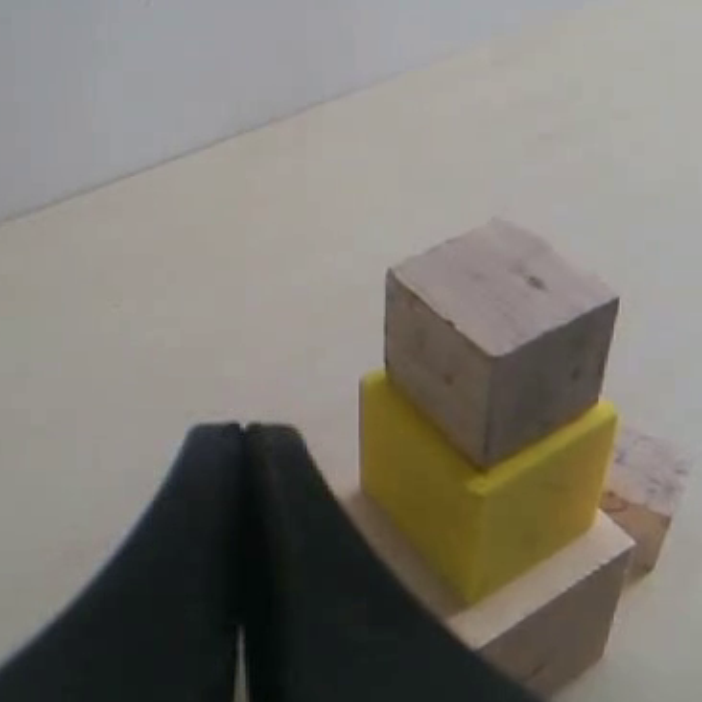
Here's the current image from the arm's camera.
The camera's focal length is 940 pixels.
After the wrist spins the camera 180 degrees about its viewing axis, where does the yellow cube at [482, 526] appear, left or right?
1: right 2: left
2
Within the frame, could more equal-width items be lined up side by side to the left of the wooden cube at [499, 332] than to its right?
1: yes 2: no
1
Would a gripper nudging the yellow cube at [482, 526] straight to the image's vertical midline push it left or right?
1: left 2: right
1
